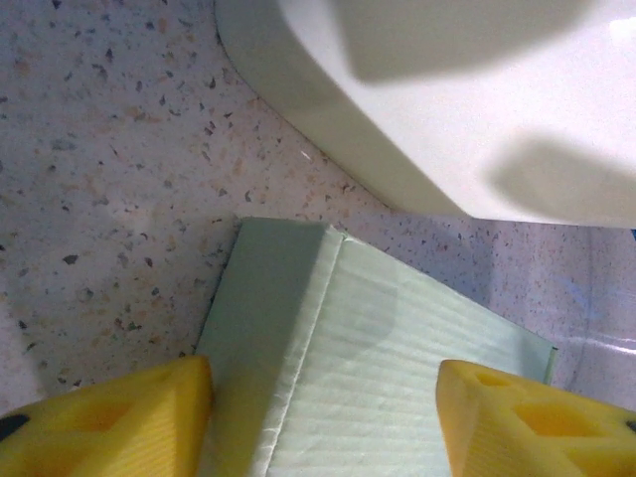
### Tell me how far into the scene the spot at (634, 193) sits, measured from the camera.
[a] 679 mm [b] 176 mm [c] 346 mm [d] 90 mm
[d]

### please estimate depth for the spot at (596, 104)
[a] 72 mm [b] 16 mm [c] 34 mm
[a]

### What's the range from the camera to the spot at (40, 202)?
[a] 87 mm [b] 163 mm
[a]

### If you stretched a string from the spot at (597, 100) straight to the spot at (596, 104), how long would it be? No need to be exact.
1 mm

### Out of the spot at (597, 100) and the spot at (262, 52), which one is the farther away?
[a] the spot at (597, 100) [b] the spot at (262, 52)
[b]

